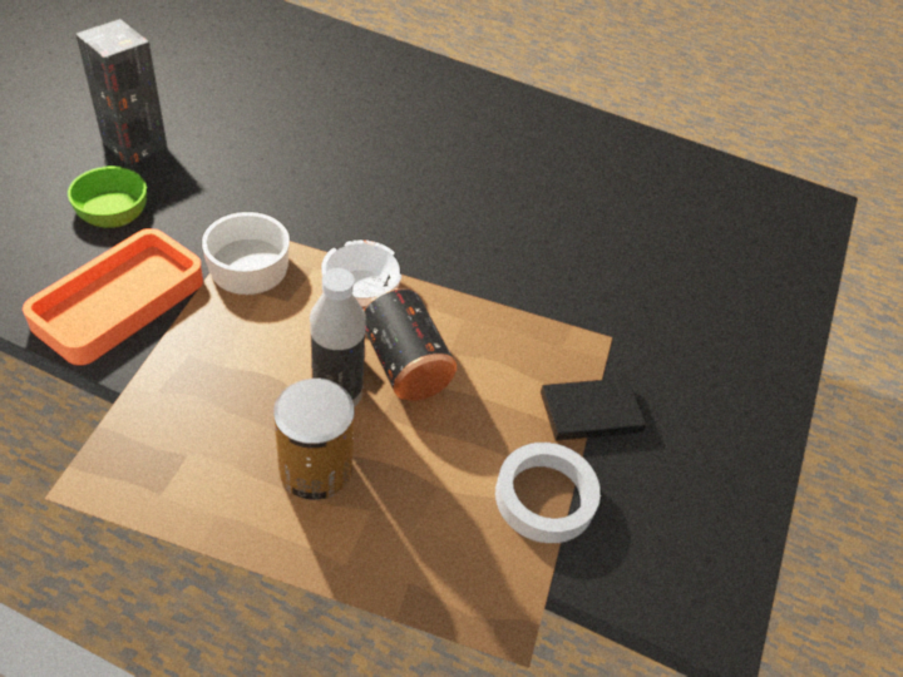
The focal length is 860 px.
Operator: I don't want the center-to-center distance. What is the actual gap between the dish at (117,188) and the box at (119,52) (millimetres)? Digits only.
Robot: 45
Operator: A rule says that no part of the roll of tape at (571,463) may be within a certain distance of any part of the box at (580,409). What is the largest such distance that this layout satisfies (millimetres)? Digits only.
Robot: 21
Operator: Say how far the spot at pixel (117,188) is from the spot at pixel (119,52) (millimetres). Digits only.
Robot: 173
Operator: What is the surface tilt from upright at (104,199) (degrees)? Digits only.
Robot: 90
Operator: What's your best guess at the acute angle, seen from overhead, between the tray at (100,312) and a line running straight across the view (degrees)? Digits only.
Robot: 53
